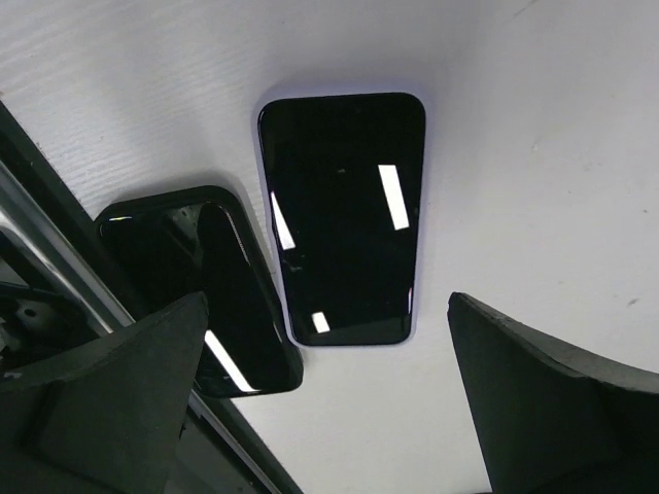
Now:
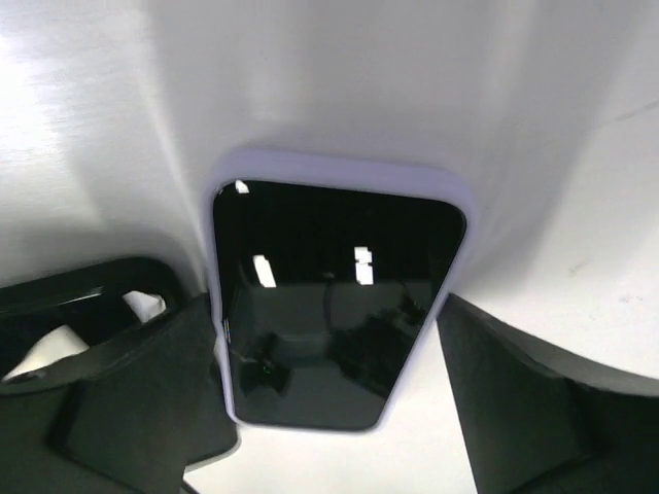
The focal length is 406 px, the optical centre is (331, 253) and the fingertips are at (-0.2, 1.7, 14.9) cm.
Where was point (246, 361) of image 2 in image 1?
[295, 270]
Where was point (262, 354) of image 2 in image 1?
[305, 258]
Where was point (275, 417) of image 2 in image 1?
[327, 338]
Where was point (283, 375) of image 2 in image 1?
[326, 282]
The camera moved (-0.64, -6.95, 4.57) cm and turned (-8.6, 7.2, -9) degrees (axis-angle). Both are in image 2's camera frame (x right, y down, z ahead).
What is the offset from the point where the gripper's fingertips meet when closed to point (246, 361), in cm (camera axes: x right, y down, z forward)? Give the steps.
Same point in image 1: (295, 270)
Lens distortion: small
Corrected for the turn = (295, 270) rotated by (8.6, -7.2, 9) degrees = (245, 199)
Parallax in y = 199 − 361 = -162 px
Pixels from centre = 199 − 253 = -54 px
Depth = (focal length × move down − pixels from centre × move ahead) / parallax = (406 × (-6.95) − (-54) × 4.57) / (-162) = (-2821.7 − (-246.78)) / (-162) = -2574.92 / (-162) = 15.9 cm
Right of the camera = (x − centre x) × depth / focal length = (246 − 331) × 15.9 / 406 = -3.3 cm
Down from the camera = (y − centre y) × depth / focal length = (361 − 253) × 15.9 / 406 = 4.2 cm
Offset = (right, down, depth) − fingertips = (-3.3, 4.2, 15.9) − (-0.2, 1.7, 14.9) = (-3.1, 2.5, 1.0) cm
Between the fingers? no
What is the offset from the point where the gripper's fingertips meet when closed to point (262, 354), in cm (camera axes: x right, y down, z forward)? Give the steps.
Same point in image 1: (305, 258)
Lens distortion: small
Corrected for the turn = (305, 258) rotated by (8.6, -7.2, 9) degrees = (257, 188)
Parallax in y = 188 − 354 = -166 px
Pixels from centre = 188 − 253 = -65 px
Depth = (focal length × move down − pixels from centre × move ahead) / parallax = (406 × (-6.95) − (-65) × 4.57) / (-166) = (-2821.7 − (-297.05)) / (-166) = -2524.65 / (-166) = 15.2 cm
Right of the camera = (x − centre x) × depth / focal length = (262 − 331) × 15.2 / 406 = -2.6 cm
Down from the camera = (y − centre y) × depth / focal length = (354 − 253) × 15.2 / 406 = 3.8 cm
Offset = (right, down, depth) − fingertips = (-2.6, 3.8, 15.2) − (-0.2, 1.7, 14.9) = (-2.4, 2.1, 0.3) cm
Between the fingers? maybe
